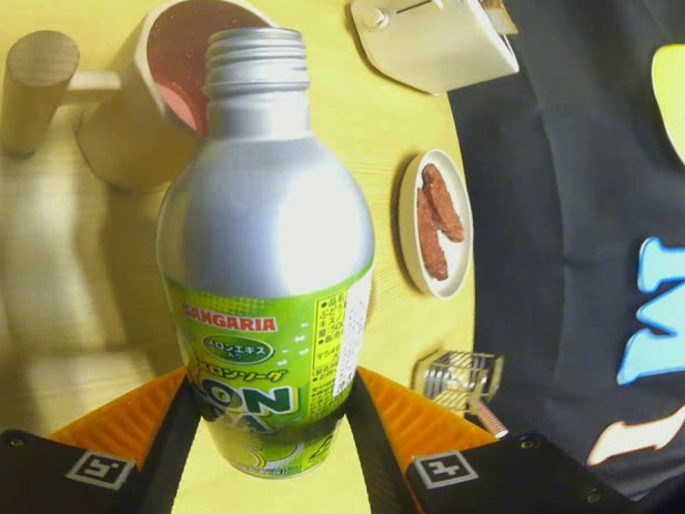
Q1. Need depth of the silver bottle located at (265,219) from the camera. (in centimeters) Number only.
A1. 7.8

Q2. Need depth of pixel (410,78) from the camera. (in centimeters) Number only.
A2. 44.1

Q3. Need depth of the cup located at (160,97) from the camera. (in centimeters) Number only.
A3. 11.7

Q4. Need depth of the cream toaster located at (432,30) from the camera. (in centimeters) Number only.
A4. 33.9

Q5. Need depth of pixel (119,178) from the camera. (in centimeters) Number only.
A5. 18.5

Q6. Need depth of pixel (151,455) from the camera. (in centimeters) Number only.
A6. 7.7

